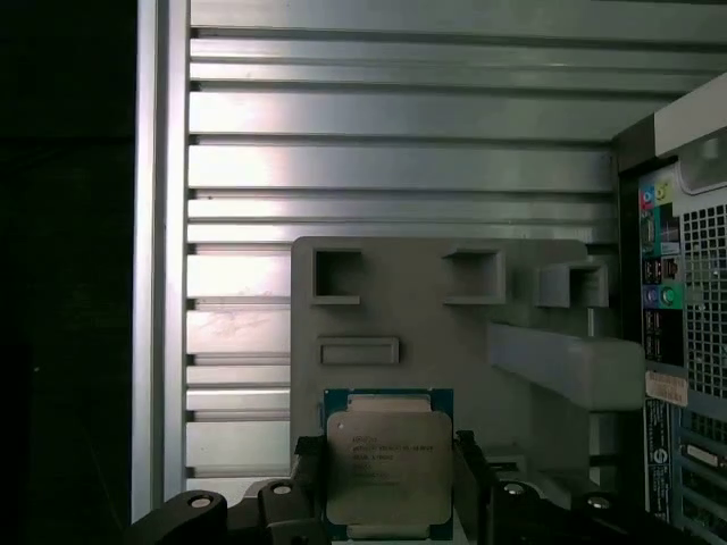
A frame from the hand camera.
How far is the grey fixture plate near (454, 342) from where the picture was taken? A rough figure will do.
approximately 32 centimetres
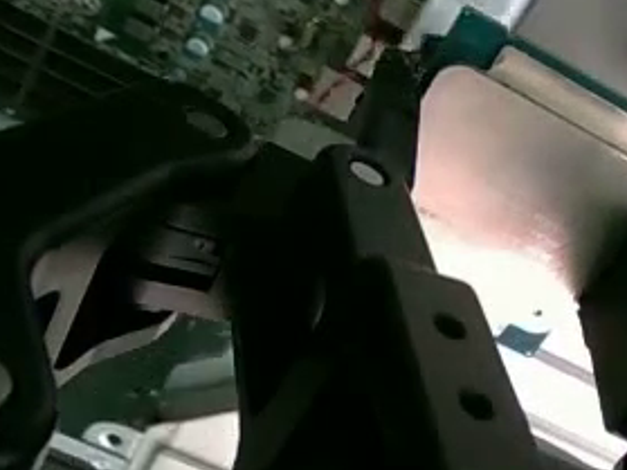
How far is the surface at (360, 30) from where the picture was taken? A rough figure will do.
approximately 33 centimetres
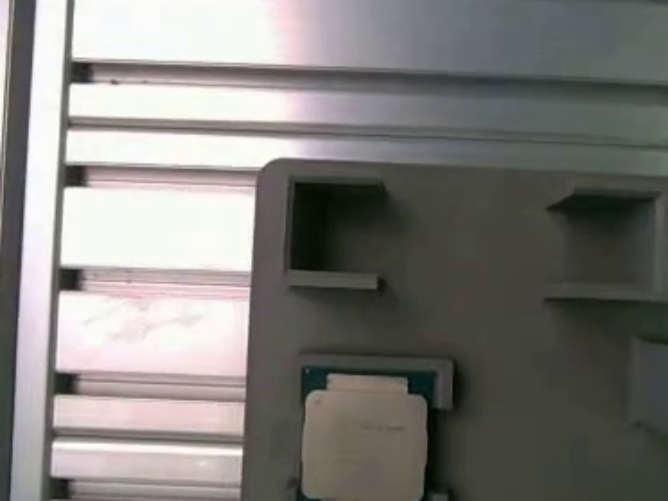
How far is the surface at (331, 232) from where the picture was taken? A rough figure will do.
approximately 27 centimetres
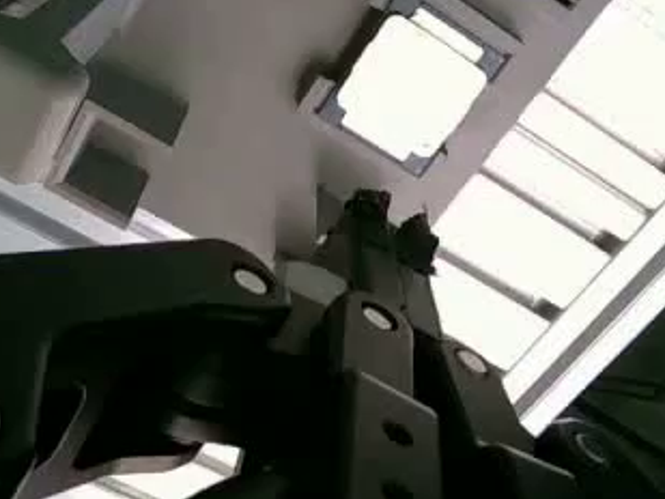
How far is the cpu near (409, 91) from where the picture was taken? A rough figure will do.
approximately 31 centimetres
